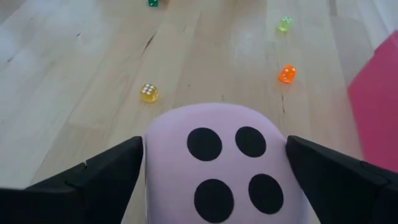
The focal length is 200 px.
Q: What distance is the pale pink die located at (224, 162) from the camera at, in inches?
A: 3.8 in
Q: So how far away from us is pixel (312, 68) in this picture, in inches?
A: 9.6 in
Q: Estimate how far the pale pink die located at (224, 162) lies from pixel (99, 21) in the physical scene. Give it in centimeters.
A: 26.3 cm
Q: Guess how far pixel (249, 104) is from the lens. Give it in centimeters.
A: 21.3 cm
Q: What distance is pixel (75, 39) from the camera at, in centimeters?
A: 24.5 cm
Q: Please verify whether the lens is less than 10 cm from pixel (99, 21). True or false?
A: False
